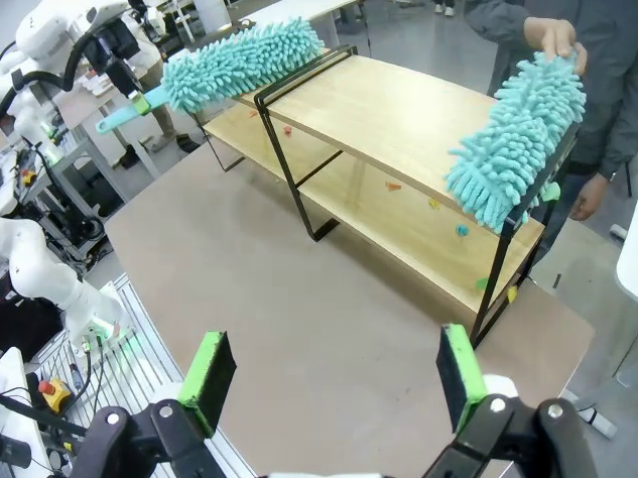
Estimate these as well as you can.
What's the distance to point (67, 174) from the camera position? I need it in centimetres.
Maybe 231.9 centimetres.

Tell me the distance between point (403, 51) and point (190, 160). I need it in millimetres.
approx 2616 millimetres

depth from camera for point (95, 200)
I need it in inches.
It's roughly 89.5 inches from the lens.

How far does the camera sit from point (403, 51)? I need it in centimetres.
Looks like 295.2 centimetres.

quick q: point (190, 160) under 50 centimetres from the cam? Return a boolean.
false

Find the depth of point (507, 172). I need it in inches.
12.2 inches.

